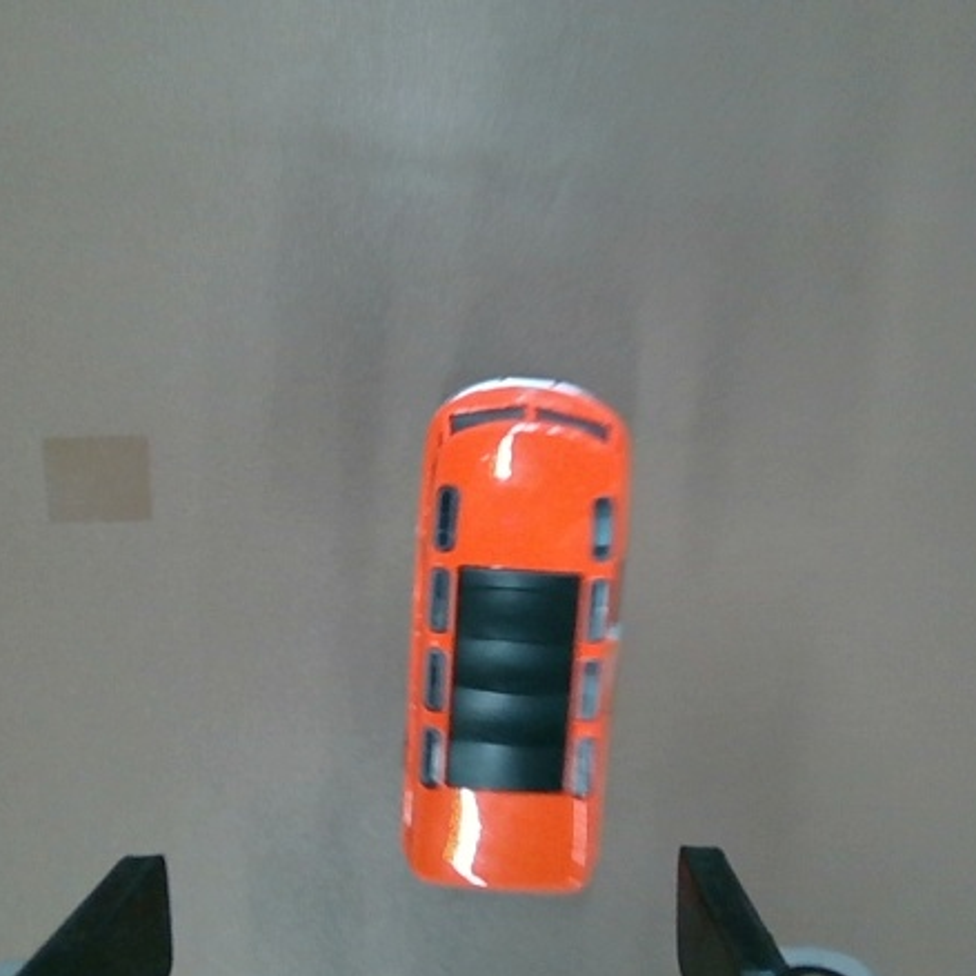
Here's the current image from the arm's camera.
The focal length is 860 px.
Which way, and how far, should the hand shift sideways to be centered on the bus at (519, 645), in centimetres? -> The left-right offset of the bus at (519, 645) with respect to the end effector is 1.8cm right.
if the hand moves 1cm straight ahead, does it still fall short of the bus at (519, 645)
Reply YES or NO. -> YES
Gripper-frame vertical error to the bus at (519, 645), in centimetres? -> To bring the jaws onto the bus at (519, 645) vertically in the wrist view, the gripper should travel 3.7cm up.
